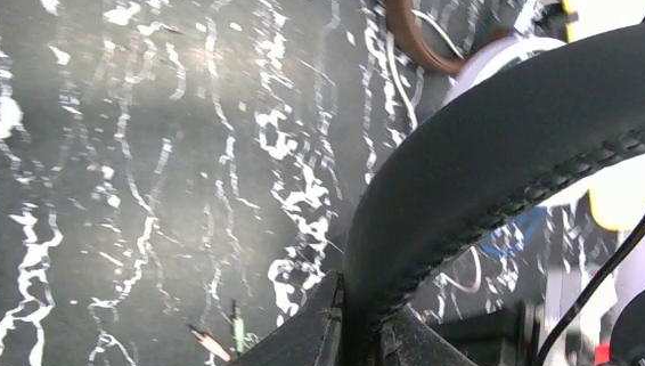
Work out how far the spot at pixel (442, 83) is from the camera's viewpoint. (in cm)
49.8 cm
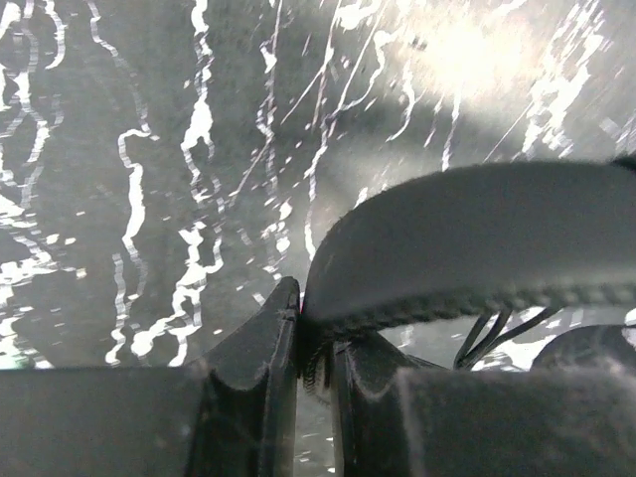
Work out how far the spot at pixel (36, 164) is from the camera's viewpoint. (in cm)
25.8 cm
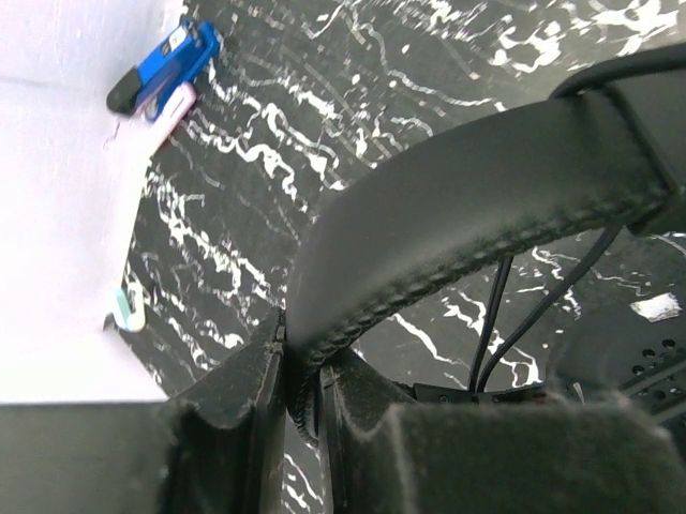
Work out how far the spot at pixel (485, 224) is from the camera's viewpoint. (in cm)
7.5 cm
